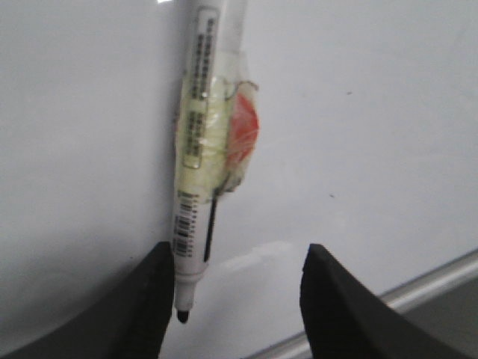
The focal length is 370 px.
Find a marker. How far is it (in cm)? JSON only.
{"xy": [211, 76], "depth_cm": 10.4}
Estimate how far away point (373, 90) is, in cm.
15.0
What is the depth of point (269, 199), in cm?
15.5
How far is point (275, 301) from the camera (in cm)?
17.9
